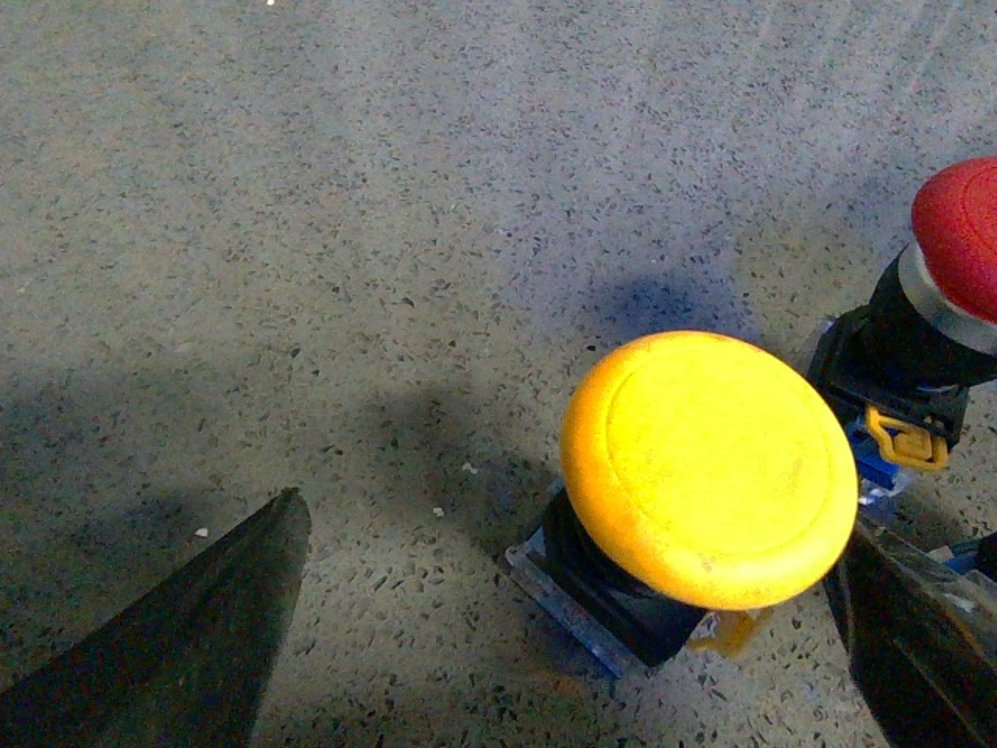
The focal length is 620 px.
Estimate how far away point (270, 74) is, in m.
0.250
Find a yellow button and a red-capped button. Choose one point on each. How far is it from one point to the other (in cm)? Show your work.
Yellow button: pixel (708, 463), depth ≈ 7.6 cm
Red-capped button: pixel (954, 214), depth ≈ 10.7 cm
Gap across the image ≈ 6.6 cm
Depth gap = 10.7 - 7.6 = 3.1 cm
Total distance = √(gap across the image² + depth gap²) = √(6.6² + 3.1²) = 7.3 cm
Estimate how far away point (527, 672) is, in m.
0.129
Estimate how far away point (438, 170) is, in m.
0.216
